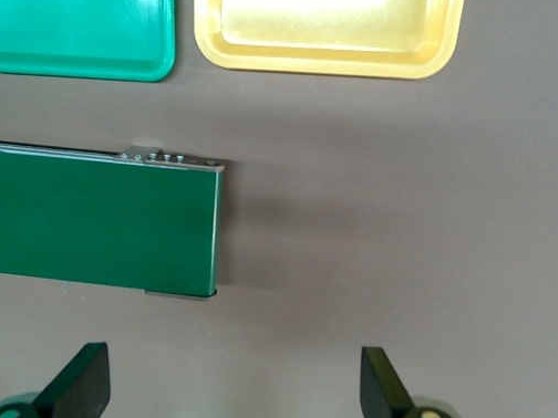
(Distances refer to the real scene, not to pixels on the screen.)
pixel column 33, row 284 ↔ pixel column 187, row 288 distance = 248mm
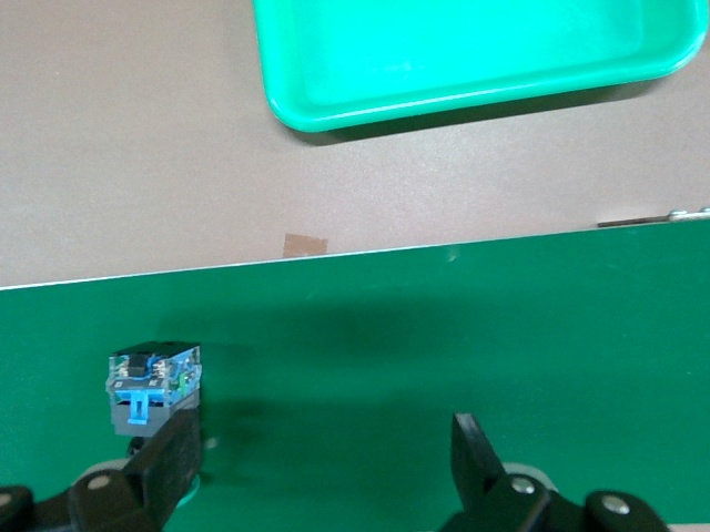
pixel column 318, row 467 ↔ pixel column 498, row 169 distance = 207mm
